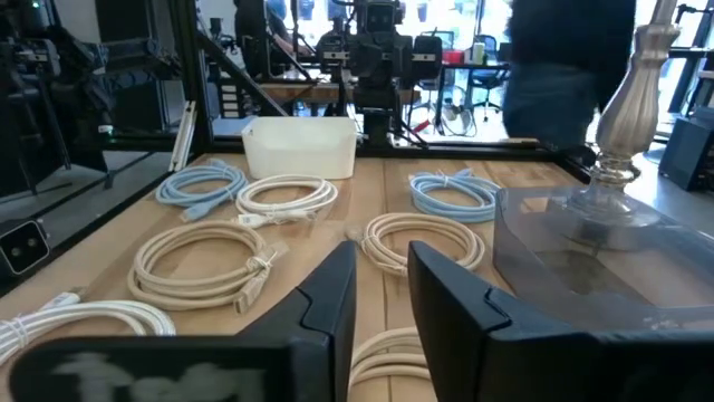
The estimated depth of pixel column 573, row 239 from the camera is 444 mm.
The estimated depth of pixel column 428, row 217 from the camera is 480 mm.
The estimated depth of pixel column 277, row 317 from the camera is 63 mm.
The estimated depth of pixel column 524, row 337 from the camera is 55 mm.
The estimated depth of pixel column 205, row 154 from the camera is 739 mm.
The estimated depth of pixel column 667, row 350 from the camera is 35 mm.
